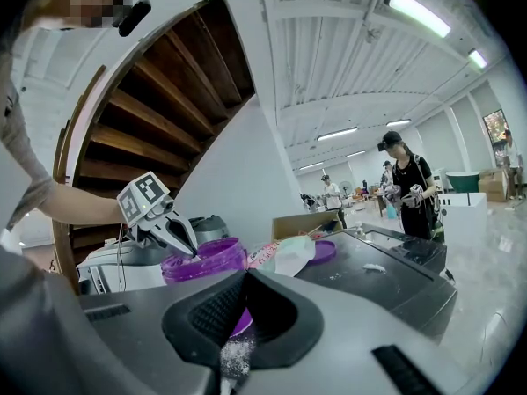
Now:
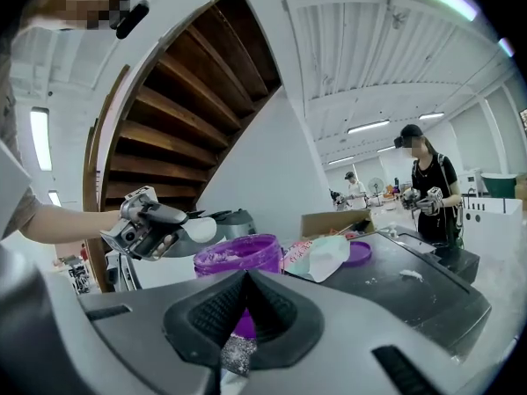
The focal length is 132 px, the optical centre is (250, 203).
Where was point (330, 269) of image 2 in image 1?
[297, 268]
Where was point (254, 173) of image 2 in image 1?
[227, 179]
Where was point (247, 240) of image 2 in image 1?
[214, 244]
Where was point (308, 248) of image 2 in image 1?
[275, 249]
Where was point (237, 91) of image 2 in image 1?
[210, 98]
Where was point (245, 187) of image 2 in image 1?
[217, 193]
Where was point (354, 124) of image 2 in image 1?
[323, 131]
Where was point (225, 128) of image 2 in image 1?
[198, 134]
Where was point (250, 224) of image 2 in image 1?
[223, 230]
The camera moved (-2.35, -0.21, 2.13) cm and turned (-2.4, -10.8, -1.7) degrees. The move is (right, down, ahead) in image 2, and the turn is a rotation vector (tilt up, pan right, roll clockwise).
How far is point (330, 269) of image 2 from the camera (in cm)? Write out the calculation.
Match in image 1: (297, 268)
Lens distortion: too large to triangulate
Depth by eye ≈ 30.5 cm
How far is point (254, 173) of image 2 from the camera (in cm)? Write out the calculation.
Match in image 1: (227, 179)
Lens distortion: small
With the camera's turn undone = (227, 179) rotated by (2.4, 10.8, 1.7) degrees = (253, 173)
Parallax in x = 253 - 254 = -1 px, too small to triangulate
Depth by eye ≈ 158.2 cm
